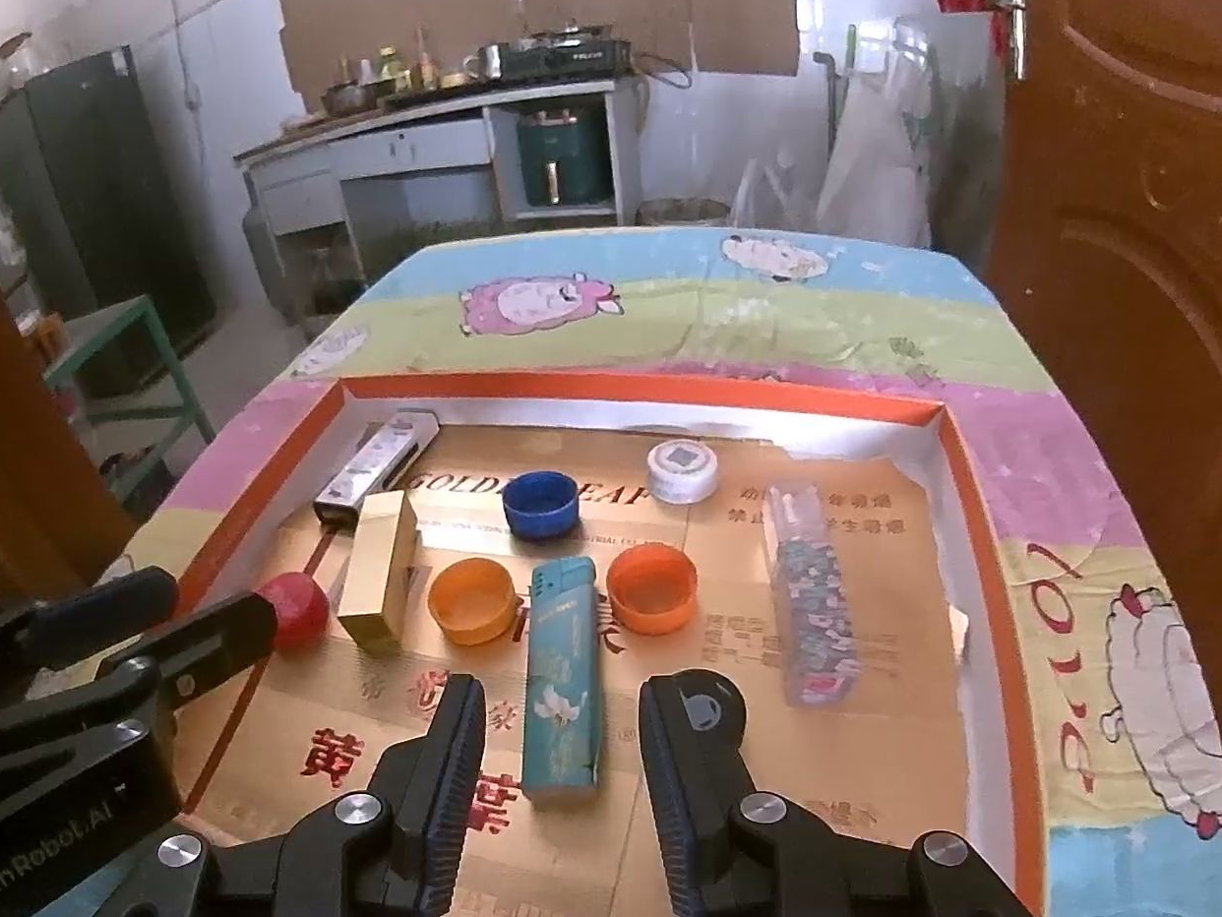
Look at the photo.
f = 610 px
Hey, how wide's the white cap?
[1] 2 inches
[2] 5 inches
[3] 1 inch
3
width of the teal lighter? A rough figure will do.
1 inch
Depth reading at the teal lighter?
[1] 7 inches
[2] 19 inches
[3] 4 inches
[4] 11 inches
1
